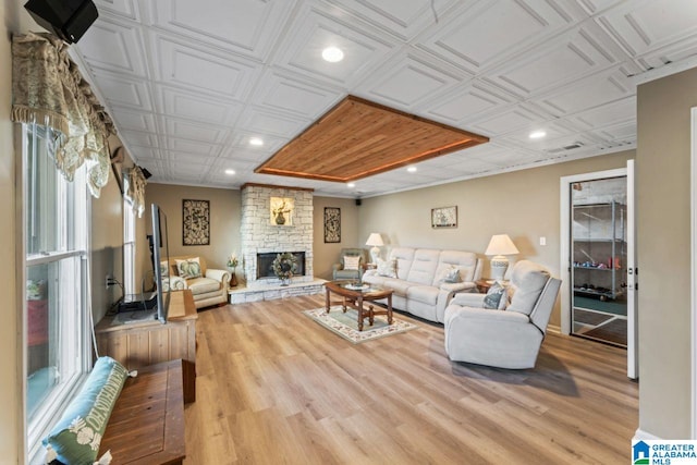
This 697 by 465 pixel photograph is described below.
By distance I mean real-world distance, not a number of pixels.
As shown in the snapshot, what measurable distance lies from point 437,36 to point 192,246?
5.89 m

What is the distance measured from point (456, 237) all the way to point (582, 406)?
3341 mm

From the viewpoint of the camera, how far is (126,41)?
4.93 ft

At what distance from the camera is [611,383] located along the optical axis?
2.58m

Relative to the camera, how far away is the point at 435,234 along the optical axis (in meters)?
5.79

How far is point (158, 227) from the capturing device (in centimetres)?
218

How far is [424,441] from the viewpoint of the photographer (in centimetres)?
189

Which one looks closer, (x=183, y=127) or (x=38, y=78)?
(x=38, y=78)

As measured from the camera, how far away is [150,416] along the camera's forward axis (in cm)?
149

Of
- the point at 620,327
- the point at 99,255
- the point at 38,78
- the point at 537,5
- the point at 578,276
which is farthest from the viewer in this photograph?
the point at 578,276

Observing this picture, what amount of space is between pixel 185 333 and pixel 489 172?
474 cm

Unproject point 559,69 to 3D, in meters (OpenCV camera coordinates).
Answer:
(1.33, -1.03, 1.80)

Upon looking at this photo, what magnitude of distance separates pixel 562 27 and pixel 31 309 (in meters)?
2.92

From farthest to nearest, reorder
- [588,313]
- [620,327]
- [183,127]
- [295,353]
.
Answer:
1. [588,313]
2. [620,327]
3. [295,353]
4. [183,127]

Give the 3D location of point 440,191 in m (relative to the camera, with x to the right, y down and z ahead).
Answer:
(1.83, -0.82, 5.66)

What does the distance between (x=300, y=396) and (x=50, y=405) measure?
5.10 feet

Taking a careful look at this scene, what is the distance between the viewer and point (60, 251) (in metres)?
1.59

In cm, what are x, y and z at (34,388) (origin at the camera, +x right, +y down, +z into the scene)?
(-153, 76, 139)

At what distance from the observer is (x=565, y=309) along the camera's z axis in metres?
3.82

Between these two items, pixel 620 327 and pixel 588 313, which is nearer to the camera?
pixel 620 327

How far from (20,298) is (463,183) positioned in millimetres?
5449

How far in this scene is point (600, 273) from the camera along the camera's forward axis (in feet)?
18.7

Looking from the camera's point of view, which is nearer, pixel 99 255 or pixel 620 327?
pixel 99 255
